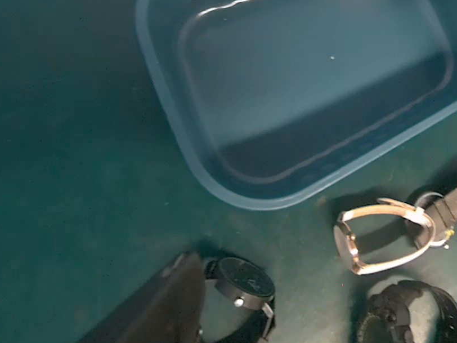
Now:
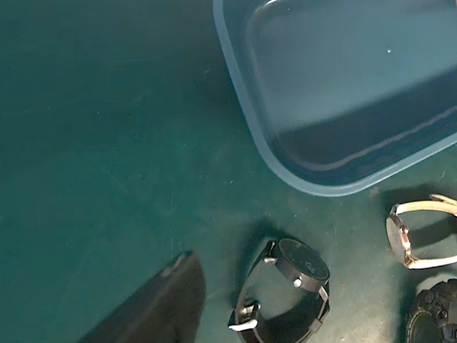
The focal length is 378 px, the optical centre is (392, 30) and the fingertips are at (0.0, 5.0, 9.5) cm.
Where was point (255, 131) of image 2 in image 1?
[186, 150]
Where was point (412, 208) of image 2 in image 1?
[359, 214]
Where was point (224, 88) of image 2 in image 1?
[153, 105]
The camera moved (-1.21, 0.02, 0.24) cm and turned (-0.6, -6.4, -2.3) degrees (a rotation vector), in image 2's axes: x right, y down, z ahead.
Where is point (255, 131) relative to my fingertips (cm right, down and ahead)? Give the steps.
Match in image 1: (186, 150)
Lens distortion: small
Without the rotation = (186, 150) rotated by (0.6, 6.4, 2.3) degrees = (234, 132)
Disparity in x = 234 − 255 = -21 px
Pixels from centre = 234 − 392 = -158 px
Depth = (focal length × move right − pixels from centre × move ahead) / disparity = (378 × (-1.21) − (-158) × 0.24) / (-21) = (-457.38 − (-37.92)) / (-21) = -419.46 / (-21) = 20.0 cm
Right of the camera ≈ -7.3 cm
Down from the camera ≈ 5.0 cm
From the fingertips = (right, down, depth) − fingertips = (-7.3, 5.0, 20.0) − (0.0, 5.0, 9.5) = (-7.3, 0.0, 10.5) cm
Would closing now pinch that exact spot? no
